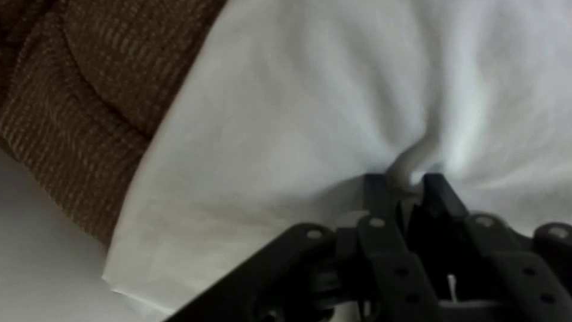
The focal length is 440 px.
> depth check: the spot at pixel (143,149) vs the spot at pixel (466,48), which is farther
The spot at pixel (143,149)
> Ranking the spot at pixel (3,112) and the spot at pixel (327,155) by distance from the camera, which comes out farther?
The spot at pixel (3,112)
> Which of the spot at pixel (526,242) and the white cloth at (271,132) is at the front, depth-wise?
The spot at pixel (526,242)
